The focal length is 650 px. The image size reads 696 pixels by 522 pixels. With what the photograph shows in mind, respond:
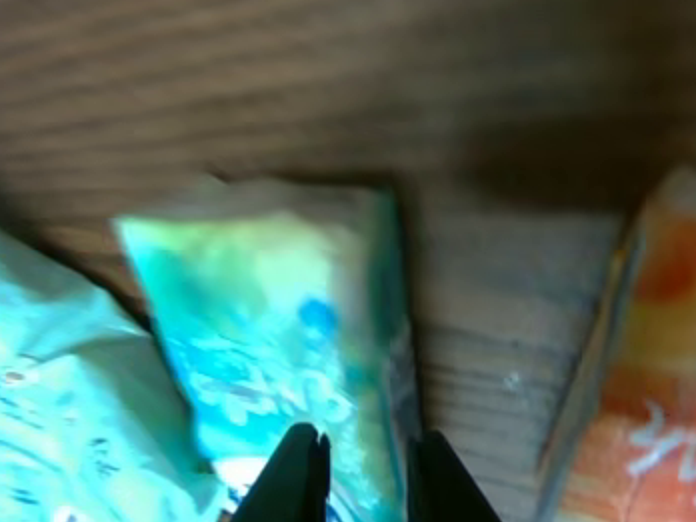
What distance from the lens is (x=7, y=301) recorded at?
0.517 feet

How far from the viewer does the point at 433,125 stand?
122 millimetres

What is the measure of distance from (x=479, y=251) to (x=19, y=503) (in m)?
0.14

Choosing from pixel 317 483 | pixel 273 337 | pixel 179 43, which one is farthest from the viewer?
pixel 179 43

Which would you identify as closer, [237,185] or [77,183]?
[237,185]

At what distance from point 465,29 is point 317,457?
7.7 centimetres

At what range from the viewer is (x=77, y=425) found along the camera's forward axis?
156mm

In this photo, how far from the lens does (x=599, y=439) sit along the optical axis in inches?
3.85

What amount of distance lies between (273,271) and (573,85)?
0.06 m

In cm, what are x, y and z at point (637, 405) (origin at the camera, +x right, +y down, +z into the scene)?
(4.2, 2.1, 9.2)

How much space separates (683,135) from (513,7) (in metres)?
0.04

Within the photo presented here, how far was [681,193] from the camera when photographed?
0.11m

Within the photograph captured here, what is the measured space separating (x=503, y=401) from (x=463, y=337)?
0.02 metres

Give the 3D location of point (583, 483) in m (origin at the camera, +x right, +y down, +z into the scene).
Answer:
(0.037, 0.035, 0.102)

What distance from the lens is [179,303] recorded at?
12.5 cm

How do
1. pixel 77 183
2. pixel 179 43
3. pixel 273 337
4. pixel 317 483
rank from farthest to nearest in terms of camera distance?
pixel 77 183 > pixel 179 43 > pixel 273 337 > pixel 317 483

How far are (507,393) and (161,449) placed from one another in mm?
75

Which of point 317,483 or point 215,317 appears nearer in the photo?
point 317,483

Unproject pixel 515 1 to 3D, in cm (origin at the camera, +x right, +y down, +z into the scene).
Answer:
(2.9, -4.5, 10.8)

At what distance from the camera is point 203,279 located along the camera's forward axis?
0.12 m

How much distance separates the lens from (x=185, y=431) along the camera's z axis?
5.82 inches

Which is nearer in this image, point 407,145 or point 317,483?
point 317,483

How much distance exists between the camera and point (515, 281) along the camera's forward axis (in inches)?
4.98
